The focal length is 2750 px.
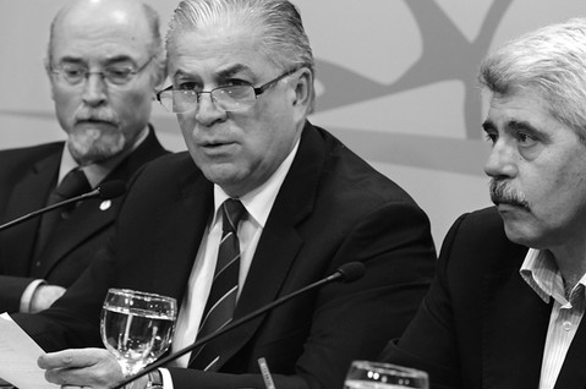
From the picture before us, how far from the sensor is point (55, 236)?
863 cm

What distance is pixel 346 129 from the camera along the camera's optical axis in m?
8.41

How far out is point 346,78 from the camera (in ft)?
27.6

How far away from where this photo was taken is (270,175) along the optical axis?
6.90 metres

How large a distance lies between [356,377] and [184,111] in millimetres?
3123

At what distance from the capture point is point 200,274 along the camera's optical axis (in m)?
6.88

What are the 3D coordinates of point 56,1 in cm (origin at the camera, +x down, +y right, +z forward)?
(-74, -91, 1060)

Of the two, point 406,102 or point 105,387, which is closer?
point 105,387

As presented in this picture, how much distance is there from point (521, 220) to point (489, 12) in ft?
7.48

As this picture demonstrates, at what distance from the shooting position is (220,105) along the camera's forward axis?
266 inches

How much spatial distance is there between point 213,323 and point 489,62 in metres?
1.27

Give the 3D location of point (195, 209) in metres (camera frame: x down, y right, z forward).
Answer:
(0.04, -0.25, 7.05)

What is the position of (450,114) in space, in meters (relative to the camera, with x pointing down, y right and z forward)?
(-0.23, 0.45, 7.84)

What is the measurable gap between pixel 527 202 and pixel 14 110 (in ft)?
18.6

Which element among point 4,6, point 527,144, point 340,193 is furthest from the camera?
point 4,6

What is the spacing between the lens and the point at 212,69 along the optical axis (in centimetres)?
672

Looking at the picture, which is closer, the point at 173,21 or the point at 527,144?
the point at 527,144

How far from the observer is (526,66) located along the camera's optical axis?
5.44 meters

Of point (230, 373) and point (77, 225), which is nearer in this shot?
point (230, 373)

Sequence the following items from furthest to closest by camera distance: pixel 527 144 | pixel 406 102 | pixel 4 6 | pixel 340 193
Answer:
pixel 4 6 → pixel 406 102 → pixel 340 193 → pixel 527 144

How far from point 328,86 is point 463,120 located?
83cm

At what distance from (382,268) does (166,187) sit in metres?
1.06

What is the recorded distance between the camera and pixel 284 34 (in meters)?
6.87
